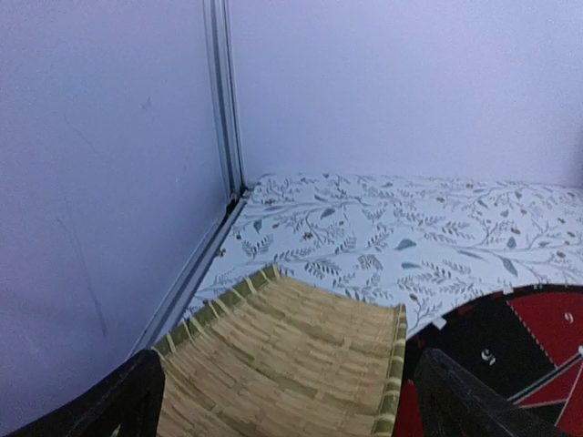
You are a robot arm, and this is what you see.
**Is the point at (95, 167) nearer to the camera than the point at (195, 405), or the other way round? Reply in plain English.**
Looks like the point at (195, 405).

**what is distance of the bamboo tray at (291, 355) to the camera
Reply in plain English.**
Close to 212 mm.

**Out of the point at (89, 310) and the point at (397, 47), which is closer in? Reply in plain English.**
Looks like the point at (89, 310).

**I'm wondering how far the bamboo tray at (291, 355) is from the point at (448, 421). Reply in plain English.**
I get 152 mm.

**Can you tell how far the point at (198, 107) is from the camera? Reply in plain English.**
It's 426 mm away.

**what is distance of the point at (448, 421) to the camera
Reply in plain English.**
73 mm, roughly.

